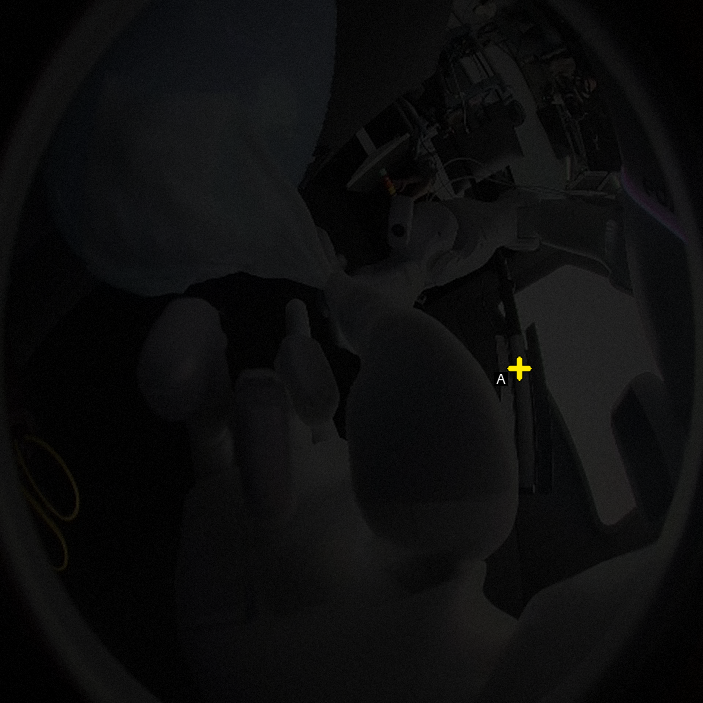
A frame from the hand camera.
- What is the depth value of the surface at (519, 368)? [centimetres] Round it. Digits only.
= 42
